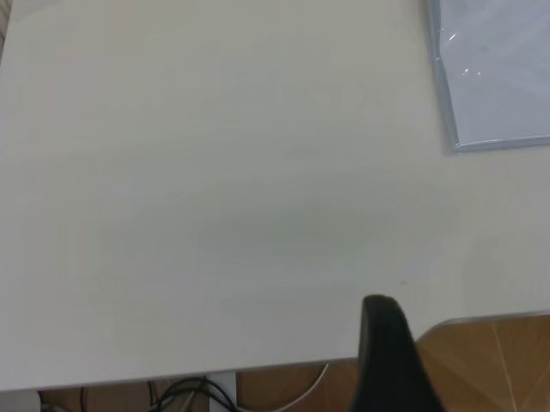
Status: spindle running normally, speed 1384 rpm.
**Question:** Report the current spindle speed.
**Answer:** The spindle speed is 1384 rpm.

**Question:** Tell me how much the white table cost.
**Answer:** Can't tell from the photo.

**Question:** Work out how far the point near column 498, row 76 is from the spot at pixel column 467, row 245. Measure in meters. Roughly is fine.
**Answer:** 0.19

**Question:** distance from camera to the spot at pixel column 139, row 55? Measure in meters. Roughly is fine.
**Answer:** 0.60

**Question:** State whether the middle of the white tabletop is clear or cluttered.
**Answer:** Clear.

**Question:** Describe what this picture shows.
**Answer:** A mostly bare white tabletop seen from above, with a shiny grey flat item at the upper right, a dark gripper finger at the bottom, and cables on the brown floor below.

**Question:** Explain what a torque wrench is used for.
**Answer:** A torque wrench is used to tighten bolts or nuts to a specific torque.

